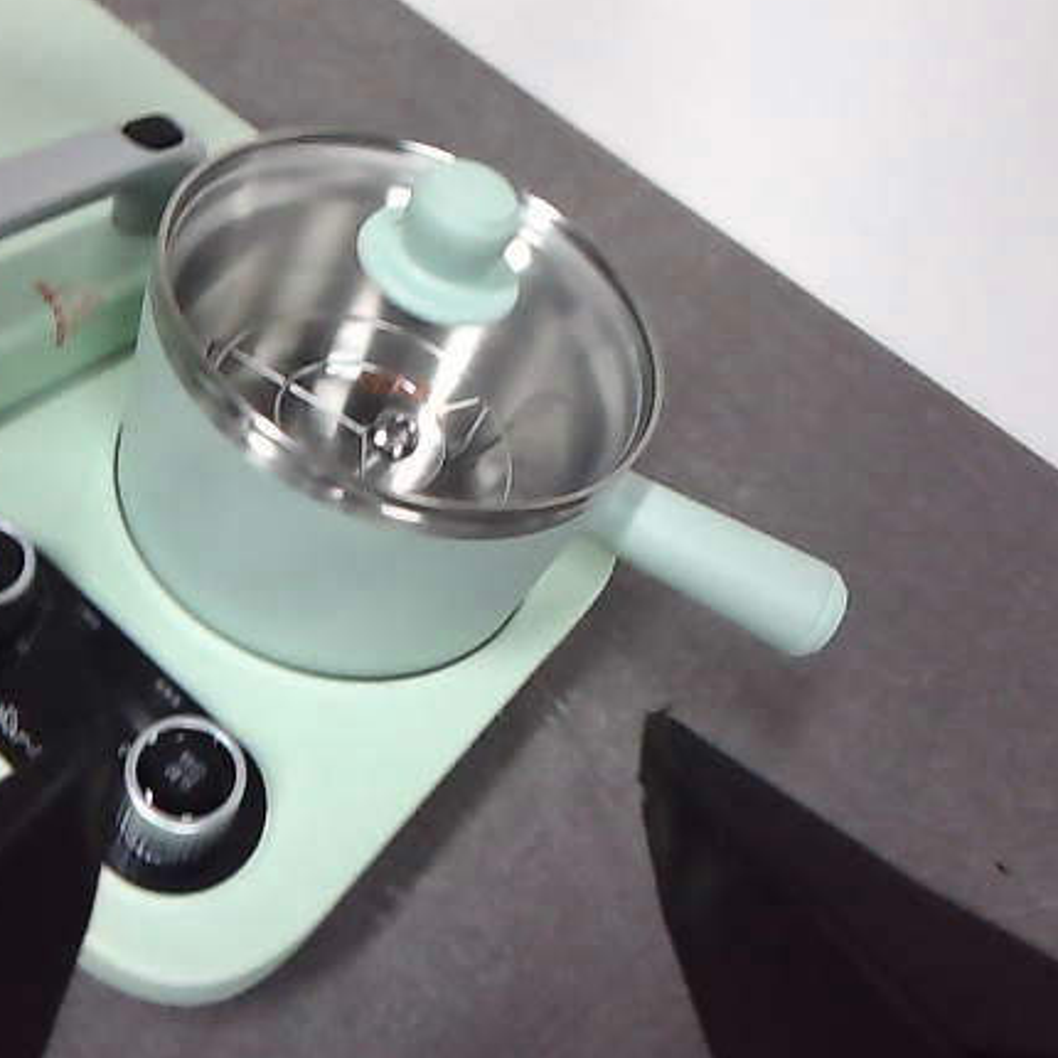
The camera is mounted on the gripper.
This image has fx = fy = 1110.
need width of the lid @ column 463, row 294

The width across the lid @ column 463, row 294 works out to 10.2 centimetres.

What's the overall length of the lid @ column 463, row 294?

End to end, the lid @ column 463, row 294 spans about 15.3 centimetres.

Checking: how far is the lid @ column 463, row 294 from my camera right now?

The depth of the lid @ column 463, row 294 is 30.9 centimetres.

